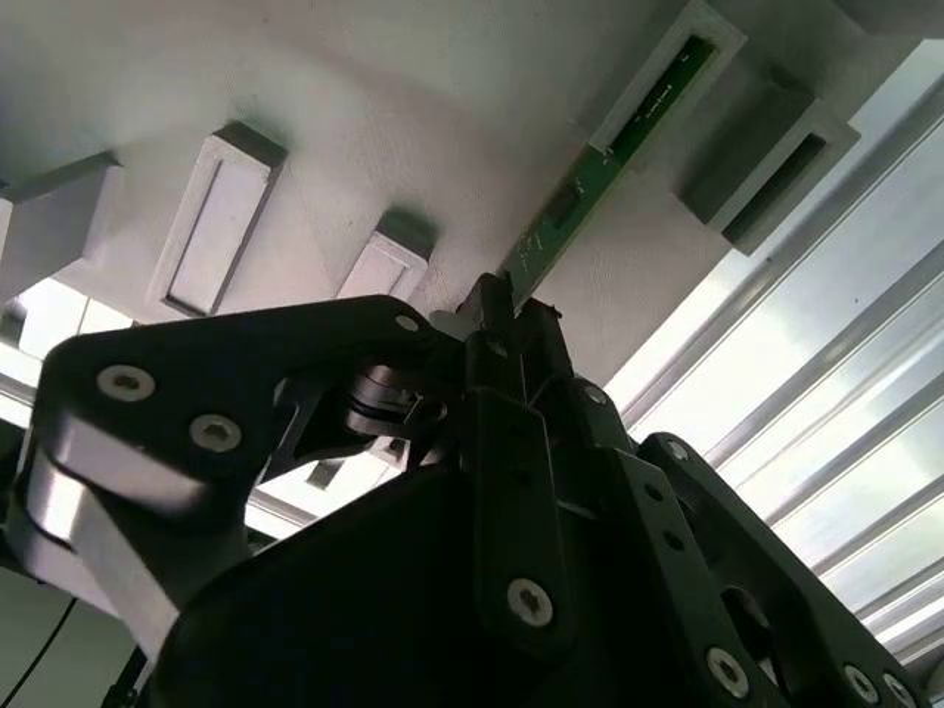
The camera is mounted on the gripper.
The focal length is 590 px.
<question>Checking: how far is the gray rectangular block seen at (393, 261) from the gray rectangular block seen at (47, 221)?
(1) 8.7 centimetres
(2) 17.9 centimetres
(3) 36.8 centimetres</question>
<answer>(1)</answer>
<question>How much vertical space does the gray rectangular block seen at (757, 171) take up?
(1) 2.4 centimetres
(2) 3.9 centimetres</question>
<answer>(1)</answer>
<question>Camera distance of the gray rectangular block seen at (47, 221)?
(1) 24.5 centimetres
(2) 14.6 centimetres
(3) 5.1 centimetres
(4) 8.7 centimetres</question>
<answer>(2)</answer>
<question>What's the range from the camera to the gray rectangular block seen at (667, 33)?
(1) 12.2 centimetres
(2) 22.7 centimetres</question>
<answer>(1)</answer>
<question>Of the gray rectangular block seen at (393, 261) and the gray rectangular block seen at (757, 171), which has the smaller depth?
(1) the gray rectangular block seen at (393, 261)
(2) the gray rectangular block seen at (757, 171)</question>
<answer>(2)</answer>
